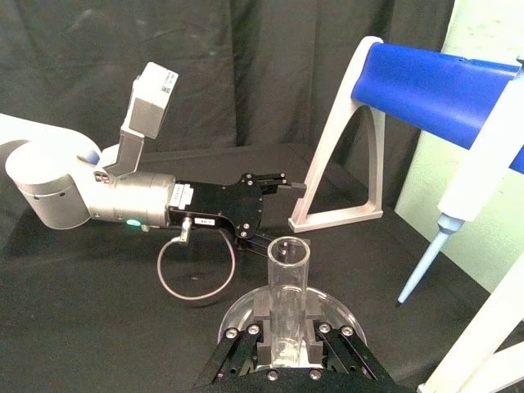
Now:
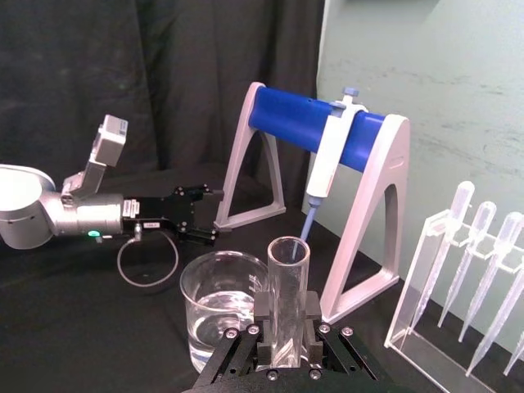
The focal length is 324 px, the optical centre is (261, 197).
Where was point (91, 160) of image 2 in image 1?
[124, 128]
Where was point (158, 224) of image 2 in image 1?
[213, 222]
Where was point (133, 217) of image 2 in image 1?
[182, 208]
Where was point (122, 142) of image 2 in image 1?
[162, 105]
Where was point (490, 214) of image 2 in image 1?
out of view
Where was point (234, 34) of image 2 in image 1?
out of view
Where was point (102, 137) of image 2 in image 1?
[135, 95]
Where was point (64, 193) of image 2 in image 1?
[97, 169]
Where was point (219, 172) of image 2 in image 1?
[303, 155]
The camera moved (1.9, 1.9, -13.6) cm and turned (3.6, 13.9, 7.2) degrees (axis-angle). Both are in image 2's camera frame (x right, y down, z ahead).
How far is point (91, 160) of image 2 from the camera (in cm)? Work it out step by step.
Match in image 1: (124, 128)
Lens distortion: small
With the camera's turn undone = (124, 128) rotated by (-3.6, -13.9, -7.2) degrees = (13, 166)
Shift in x = 13 - 91 = -78 px
Pixels from centre = 13 - 261 = -248 px
Depth = (focal length * move right - pixels from centre * move ahead) / shift = (324 * 1.9 - (-248) * (-13.6)) / (-78) = (615.6 - 3372.8) / (-78) = -2757.2 / (-78) = 35.3 cm
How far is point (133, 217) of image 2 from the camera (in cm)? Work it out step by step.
Match in image 1: (182, 208)
Lens distortion: small
With the camera's turn undone = (182, 208) rotated by (-3.6, -13.9, -7.2) degrees = (95, 247)
Shift in x = 95 - 133 = -38 px
Pixels from centre = 95 - 261 = -166 px
Depth = (focal length * move right - pixels from centre * move ahead) / shift = (324 * 1.9 - (-166) * (-13.6)) / (-38) = (615.6 - 2257.6) / (-38) = -1642 / (-38) = 43.2 cm
